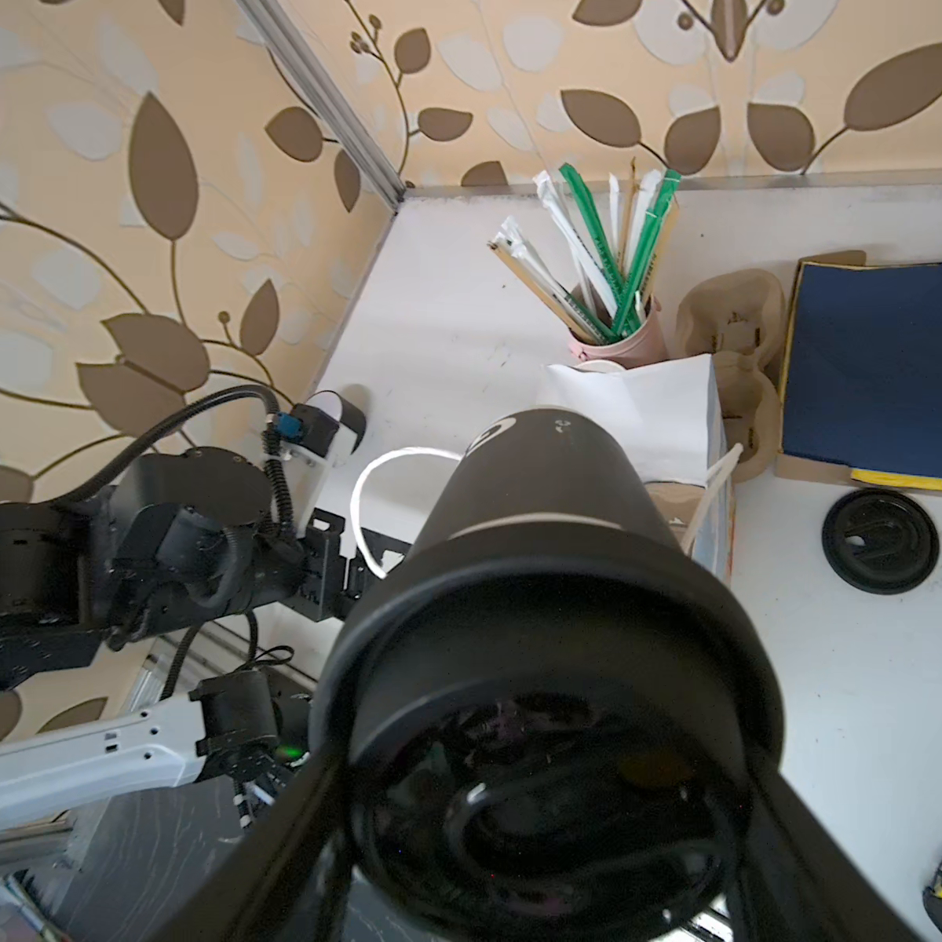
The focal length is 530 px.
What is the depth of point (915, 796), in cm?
40.7
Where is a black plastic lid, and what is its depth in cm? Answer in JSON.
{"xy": [878, 527], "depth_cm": 46.7}
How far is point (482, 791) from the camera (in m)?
0.078
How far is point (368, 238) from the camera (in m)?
0.958
